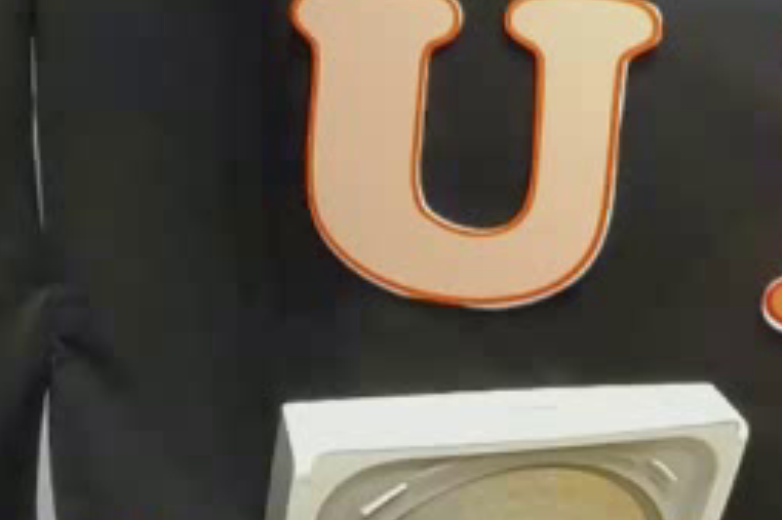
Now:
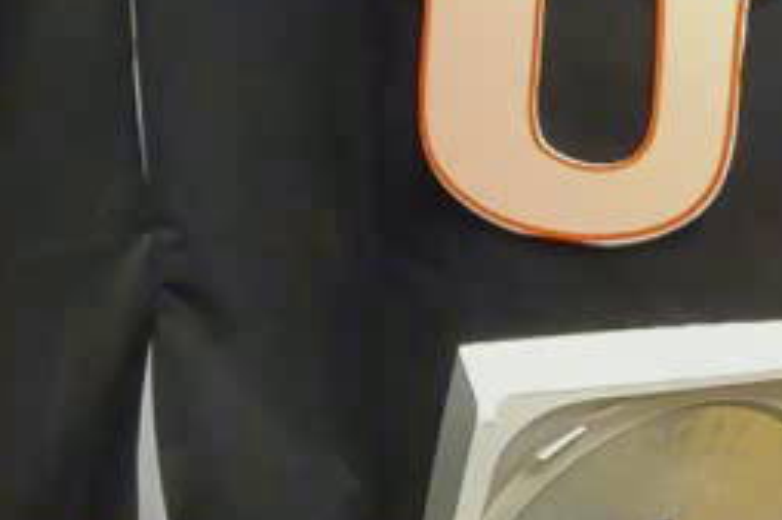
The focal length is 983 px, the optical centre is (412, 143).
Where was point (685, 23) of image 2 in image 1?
[564, 90]
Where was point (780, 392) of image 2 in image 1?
[613, 455]
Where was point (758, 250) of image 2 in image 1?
[636, 314]
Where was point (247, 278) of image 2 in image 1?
[138, 332]
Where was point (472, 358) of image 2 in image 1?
[294, 416]
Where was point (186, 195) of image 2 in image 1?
[79, 249]
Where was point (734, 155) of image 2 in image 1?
[612, 220]
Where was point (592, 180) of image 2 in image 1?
[472, 243]
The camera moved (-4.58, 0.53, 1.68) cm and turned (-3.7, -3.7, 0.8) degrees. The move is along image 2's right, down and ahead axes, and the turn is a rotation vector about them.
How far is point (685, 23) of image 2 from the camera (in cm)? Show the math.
Same point in image 1: (564, 90)
Lens distortion: too large to triangulate
Estimated depth ≈ 78.0 cm
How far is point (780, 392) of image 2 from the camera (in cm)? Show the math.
Same point in image 1: (613, 455)
Lens distortion: too large to triangulate
Estimated depth ≈ 41.0 cm
